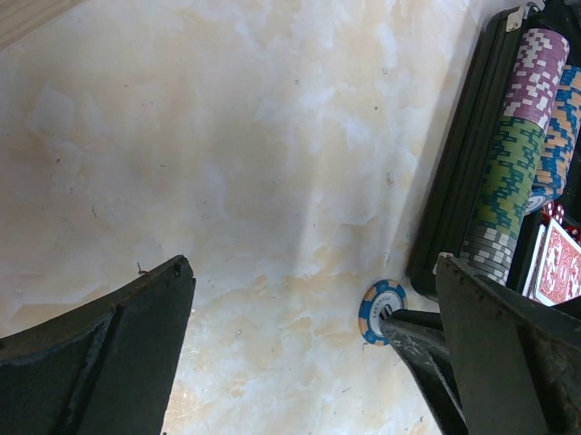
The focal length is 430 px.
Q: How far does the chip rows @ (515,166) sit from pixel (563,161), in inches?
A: Approx. 2.3 in
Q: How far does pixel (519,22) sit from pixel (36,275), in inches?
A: Approx. 11.9 in
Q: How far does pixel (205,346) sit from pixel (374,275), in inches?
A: Approx. 4.2 in
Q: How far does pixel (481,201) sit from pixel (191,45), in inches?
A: Approx. 7.2 in
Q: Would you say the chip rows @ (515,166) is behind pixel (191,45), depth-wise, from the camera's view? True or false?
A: True
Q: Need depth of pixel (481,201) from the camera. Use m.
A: Approx. 0.255 m
